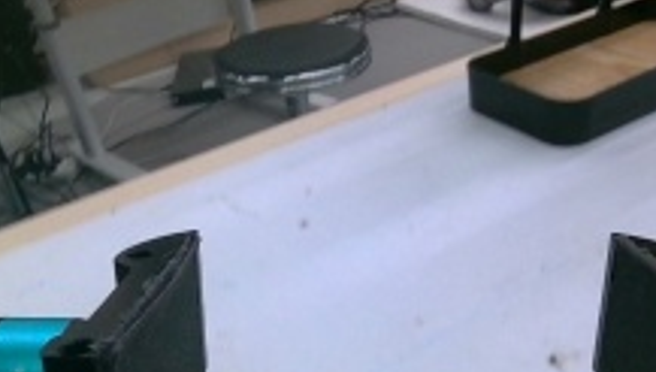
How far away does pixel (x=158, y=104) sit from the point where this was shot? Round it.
2.3 meters
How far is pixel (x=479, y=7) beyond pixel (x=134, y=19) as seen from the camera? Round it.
0.7 meters
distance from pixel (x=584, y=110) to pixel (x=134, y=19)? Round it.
1.7 meters
